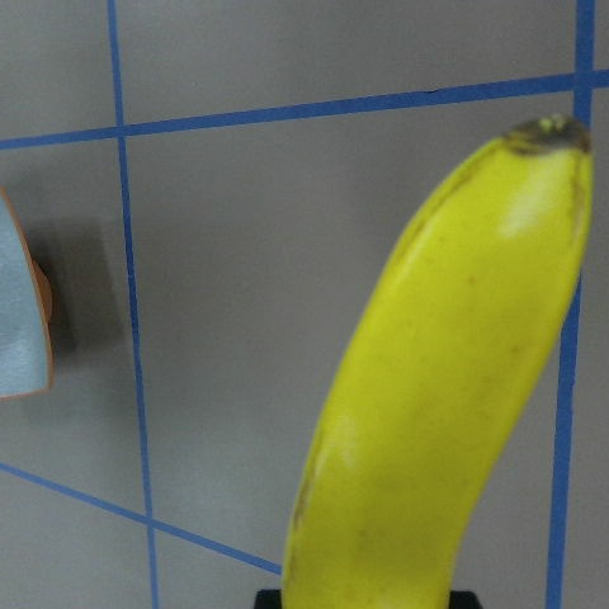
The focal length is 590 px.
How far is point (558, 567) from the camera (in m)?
0.398
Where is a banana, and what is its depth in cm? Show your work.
Position in the image: (445, 355)
Edges: (354, 333), (524, 403)
Size in the image = sqrt((524 - 354)^2 + (403 - 333)^2) = 184 px
Actual size ≈ 3.3 cm
Distance from the camera = focal length * actual size / size in the image = 590 * 3.3 / 184 = 10.6 cm
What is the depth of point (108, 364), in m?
0.616
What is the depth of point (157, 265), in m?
0.556
